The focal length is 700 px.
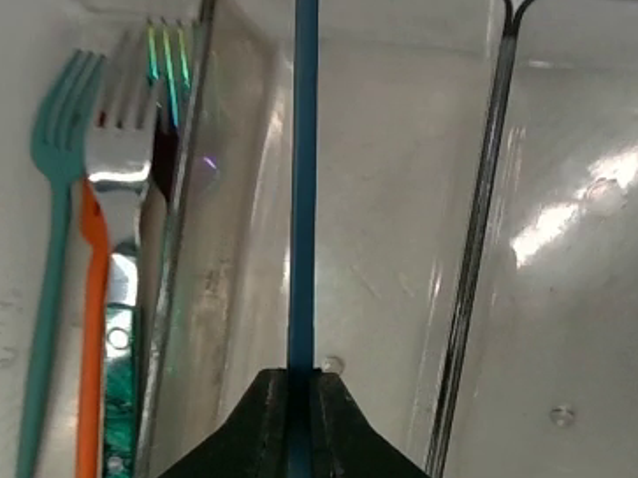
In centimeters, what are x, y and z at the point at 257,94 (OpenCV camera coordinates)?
(-2.1, -5.0, 24.4)

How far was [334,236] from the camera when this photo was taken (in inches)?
9.42

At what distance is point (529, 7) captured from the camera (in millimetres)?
175

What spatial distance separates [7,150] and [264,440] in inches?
7.08

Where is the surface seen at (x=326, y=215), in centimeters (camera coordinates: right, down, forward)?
(0.2, -0.8, 24.0)

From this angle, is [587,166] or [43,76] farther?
[43,76]

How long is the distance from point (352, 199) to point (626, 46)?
0.308 ft

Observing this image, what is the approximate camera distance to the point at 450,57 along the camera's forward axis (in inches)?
9.17

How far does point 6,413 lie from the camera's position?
258 mm

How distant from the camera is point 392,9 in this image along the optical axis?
0.205 meters

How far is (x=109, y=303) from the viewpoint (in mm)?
242

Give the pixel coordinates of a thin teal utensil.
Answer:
[304,136]

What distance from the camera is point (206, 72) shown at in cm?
19.3

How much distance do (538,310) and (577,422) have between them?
3.8cm

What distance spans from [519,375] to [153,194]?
138mm

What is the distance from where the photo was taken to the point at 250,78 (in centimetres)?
24.0
